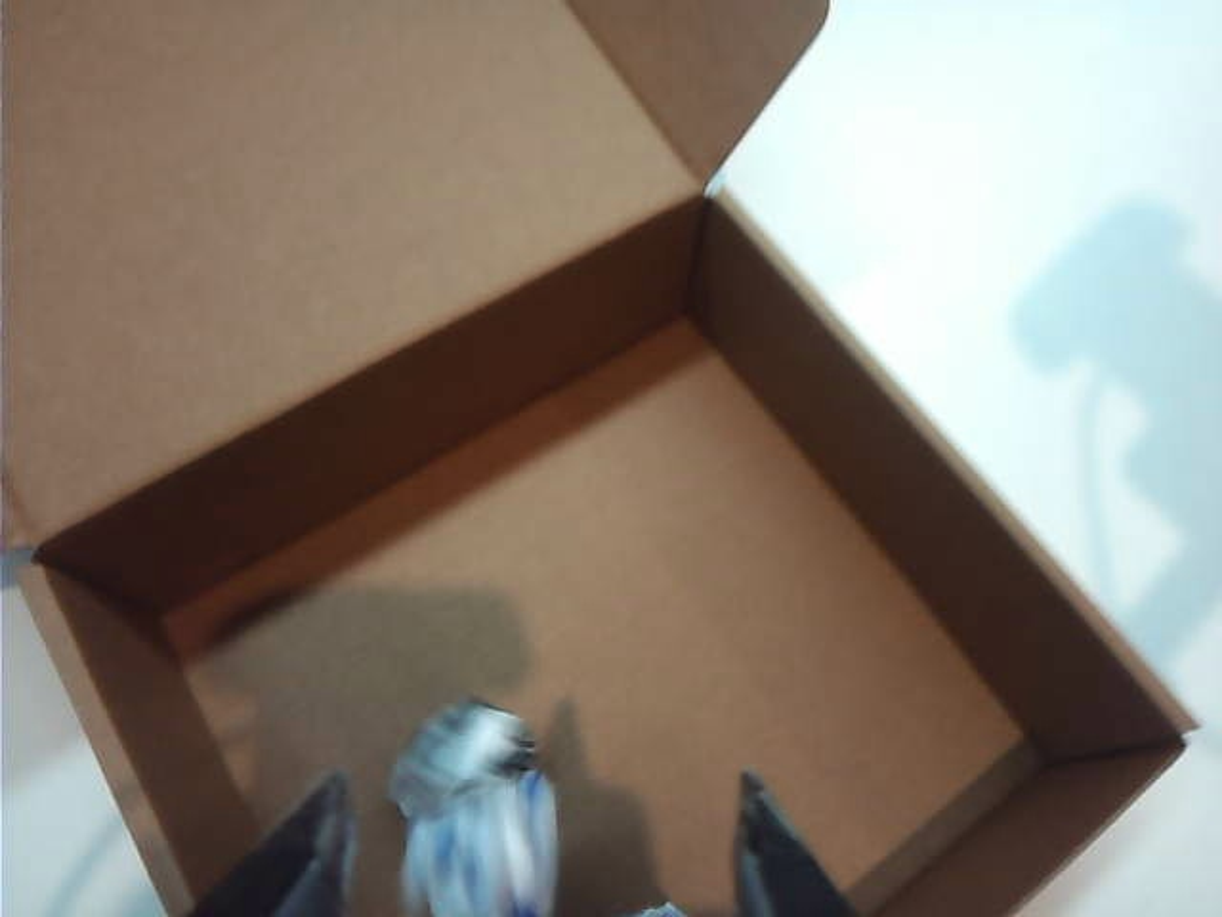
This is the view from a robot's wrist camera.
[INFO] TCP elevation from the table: 16.2 centimetres
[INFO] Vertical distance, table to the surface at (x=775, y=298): 4.8 centimetres
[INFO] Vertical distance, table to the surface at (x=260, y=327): 5.8 centimetres
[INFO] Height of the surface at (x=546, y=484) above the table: 0.0 centimetres
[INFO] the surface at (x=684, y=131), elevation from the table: 6.2 centimetres
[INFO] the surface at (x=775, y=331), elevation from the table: 3.7 centimetres
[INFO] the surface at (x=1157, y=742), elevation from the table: 5.3 centimetres
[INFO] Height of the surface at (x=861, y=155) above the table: 0.0 centimetres
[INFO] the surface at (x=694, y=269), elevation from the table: 2.4 centimetres
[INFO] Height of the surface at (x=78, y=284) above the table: 6.1 centimetres
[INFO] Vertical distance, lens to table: 26.4 centimetres
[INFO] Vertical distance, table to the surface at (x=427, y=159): 6.1 centimetres
